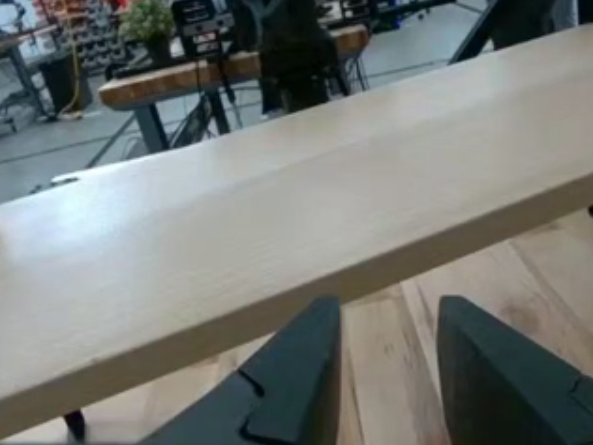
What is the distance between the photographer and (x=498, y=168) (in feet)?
0.68

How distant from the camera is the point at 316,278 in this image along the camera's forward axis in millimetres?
169

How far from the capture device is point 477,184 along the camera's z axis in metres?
0.20

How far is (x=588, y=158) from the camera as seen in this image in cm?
19.6

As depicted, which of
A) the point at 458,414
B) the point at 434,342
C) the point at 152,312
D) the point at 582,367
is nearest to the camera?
the point at 458,414

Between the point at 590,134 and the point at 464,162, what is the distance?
1.89 inches

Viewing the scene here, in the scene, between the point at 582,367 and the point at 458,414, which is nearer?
the point at 458,414

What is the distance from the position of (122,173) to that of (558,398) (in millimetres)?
287

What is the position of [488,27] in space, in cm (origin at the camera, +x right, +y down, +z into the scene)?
(22.6, -22.9, 69.4)

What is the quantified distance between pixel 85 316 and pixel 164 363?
0.04 m

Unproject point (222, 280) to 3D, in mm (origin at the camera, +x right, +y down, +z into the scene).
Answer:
(-21, 17, 181)

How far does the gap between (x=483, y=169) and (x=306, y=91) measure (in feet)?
1.78

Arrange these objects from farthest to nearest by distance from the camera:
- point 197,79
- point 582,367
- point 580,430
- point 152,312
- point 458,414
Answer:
point 197,79, point 582,367, point 152,312, point 458,414, point 580,430

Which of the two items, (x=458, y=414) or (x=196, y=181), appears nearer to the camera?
(x=458, y=414)

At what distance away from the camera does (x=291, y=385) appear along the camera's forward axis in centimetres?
7.1

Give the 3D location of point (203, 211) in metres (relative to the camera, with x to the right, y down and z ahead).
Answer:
(-0.035, -0.004, 0.240)

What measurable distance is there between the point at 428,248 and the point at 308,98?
0.58m

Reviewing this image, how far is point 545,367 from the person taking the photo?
74 mm

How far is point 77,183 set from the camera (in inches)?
13.03

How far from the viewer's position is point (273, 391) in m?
0.07

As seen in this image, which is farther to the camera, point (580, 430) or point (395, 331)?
point (395, 331)

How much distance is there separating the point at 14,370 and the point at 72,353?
15 mm

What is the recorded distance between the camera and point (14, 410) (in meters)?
0.15
